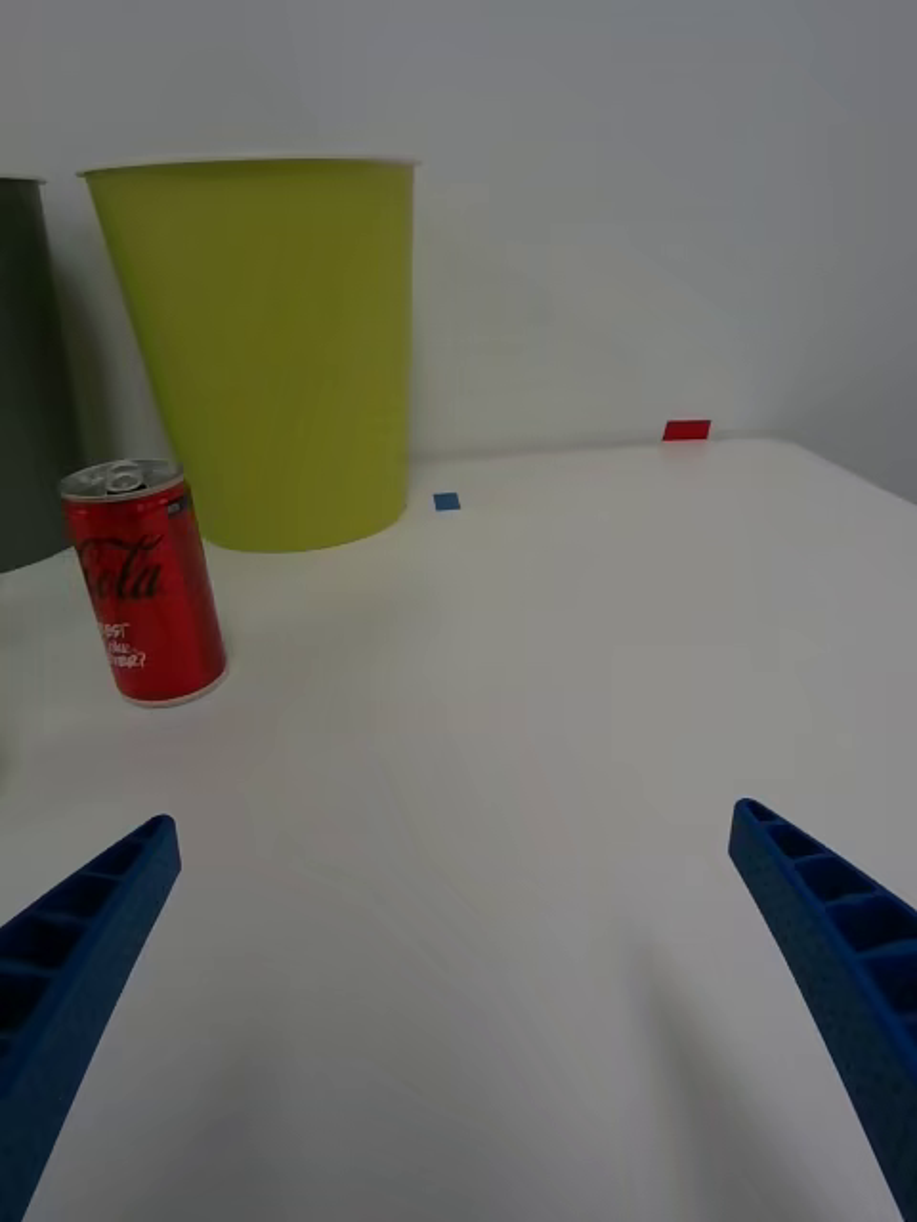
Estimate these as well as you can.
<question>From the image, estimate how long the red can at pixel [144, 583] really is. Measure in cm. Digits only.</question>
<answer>11.2</answer>
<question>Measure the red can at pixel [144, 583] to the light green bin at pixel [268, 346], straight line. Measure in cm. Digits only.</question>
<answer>18.3</answer>
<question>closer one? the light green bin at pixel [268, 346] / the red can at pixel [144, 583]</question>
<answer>red can</answer>
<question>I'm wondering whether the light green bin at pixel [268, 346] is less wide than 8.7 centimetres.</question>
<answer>No.</answer>
